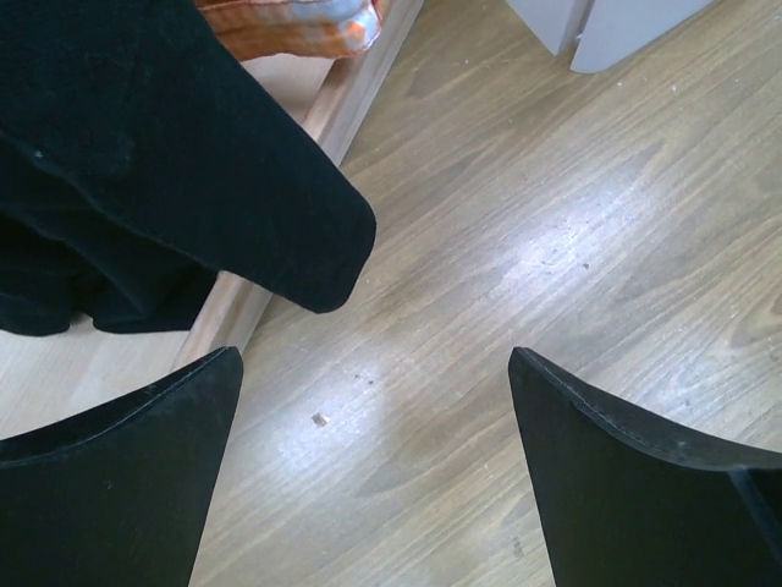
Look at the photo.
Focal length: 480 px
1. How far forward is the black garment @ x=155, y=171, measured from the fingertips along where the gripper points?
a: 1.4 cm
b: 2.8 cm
b
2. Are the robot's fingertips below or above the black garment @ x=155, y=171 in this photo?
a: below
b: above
a
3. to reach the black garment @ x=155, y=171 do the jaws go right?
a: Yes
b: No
b
